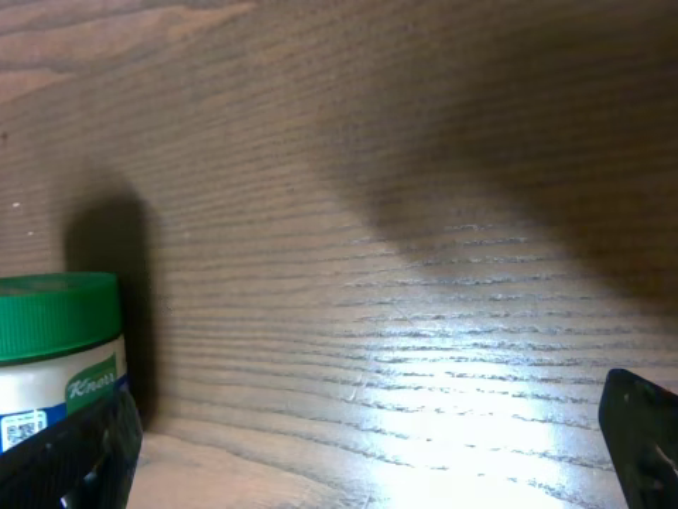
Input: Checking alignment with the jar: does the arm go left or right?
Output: left
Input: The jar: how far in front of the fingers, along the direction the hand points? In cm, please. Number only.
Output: 6.1
